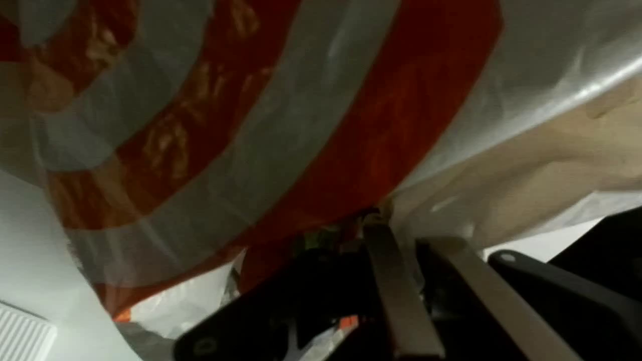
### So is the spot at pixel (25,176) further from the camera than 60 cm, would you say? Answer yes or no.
no

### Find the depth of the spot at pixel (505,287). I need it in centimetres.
9.8 cm

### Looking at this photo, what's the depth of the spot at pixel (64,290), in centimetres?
36.5 cm

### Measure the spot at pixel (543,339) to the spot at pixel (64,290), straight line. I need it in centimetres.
42.4 cm

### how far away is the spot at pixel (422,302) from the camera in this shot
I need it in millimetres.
90 mm

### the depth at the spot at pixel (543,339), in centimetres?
7.5 cm

